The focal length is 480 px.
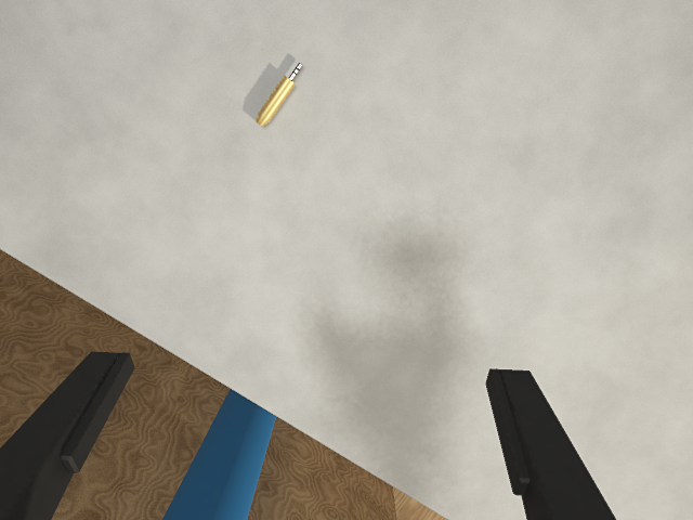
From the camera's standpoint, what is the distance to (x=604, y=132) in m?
0.356

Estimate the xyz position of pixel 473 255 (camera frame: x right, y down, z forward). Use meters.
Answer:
(0.100, -0.004, 0.376)

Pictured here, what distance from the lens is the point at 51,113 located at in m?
0.356

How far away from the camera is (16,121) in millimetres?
357

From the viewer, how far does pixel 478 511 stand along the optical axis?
16.68 inches

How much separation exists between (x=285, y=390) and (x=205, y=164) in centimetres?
19.4

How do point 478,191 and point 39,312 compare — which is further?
point 39,312

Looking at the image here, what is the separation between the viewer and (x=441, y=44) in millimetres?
344

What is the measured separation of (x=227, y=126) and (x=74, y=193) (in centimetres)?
13.1

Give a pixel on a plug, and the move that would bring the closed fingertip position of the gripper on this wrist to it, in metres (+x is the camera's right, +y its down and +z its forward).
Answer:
(276,98), offset (-0.042, -0.139, 0.238)

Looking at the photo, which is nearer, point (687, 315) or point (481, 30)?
point (481, 30)

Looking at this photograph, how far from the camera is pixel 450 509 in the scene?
0.423 metres

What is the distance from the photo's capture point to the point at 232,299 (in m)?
0.385

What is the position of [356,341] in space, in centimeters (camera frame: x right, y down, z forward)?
(0.8, 6.7, 39.1)

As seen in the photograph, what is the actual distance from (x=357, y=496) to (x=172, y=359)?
43.3 centimetres

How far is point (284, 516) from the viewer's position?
2.408 feet

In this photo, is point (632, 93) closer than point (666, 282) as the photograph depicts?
Yes

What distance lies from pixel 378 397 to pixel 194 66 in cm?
29.4
